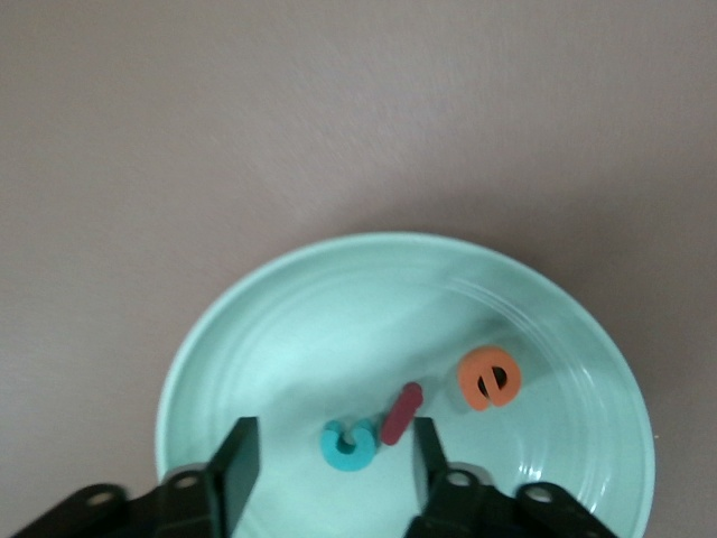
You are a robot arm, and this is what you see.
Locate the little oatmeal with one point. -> There isn't a little oatmeal in this view.
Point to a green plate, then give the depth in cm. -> [281, 325], 18 centimeters
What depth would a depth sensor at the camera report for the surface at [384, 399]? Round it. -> 19 centimeters.
